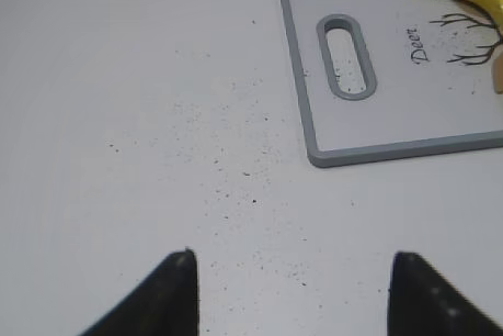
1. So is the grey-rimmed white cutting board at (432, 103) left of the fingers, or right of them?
Right, that's it.
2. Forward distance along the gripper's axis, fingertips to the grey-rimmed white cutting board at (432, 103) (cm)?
Roughly 31.9 centimeters.
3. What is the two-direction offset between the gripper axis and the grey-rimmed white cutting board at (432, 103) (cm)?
Shift 11.6 centimeters to the right and 4.6 centimeters down.
